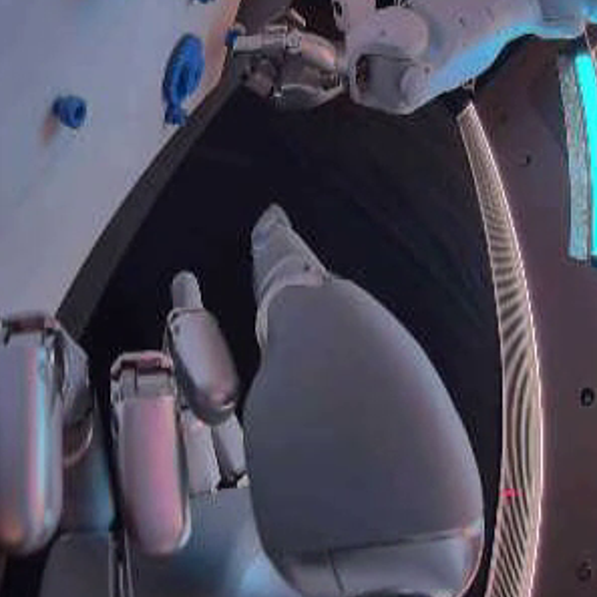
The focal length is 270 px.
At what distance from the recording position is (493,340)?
1244mm

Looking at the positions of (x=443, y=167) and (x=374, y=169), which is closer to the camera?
(x=374, y=169)

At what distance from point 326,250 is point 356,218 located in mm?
196

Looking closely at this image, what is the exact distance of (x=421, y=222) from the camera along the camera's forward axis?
116.4 cm

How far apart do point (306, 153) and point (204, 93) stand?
636 mm

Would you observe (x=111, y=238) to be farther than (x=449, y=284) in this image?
No

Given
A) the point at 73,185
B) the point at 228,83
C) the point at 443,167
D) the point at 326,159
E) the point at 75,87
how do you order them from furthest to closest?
the point at 443,167 → the point at 326,159 → the point at 228,83 → the point at 73,185 → the point at 75,87

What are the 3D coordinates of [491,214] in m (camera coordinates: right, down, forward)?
(1.325, -0.478, 1.604)

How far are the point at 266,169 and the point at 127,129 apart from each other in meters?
0.674

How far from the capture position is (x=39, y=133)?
3.66 inches

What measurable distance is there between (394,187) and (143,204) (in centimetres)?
107.1

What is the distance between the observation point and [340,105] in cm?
116.7

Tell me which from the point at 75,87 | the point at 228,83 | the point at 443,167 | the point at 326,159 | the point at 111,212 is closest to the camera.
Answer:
the point at 75,87

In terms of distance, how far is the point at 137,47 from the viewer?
0.149 m

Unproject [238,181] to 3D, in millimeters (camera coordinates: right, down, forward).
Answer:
(-174, -281, 776)

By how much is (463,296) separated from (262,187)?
3.271 ft

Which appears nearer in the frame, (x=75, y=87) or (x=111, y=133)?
(x=75, y=87)

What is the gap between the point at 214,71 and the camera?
34.2cm

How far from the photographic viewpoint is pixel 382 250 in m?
0.970

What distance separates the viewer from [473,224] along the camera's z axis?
1504 millimetres

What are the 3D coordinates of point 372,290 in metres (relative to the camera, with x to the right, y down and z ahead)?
(0.245, -0.023, 0.888)

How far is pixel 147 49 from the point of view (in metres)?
0.163

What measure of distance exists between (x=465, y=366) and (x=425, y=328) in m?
0.291
